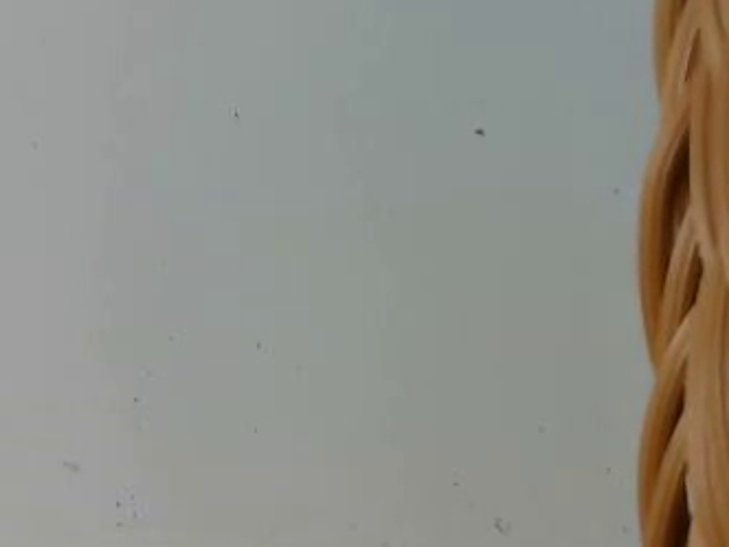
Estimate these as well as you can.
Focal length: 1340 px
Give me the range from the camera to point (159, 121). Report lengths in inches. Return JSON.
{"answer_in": 10.8}
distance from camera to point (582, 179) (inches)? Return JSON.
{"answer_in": 11.2}
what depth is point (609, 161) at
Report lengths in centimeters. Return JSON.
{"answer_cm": 28.7}
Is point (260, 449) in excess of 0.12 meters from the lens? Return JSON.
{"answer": true}
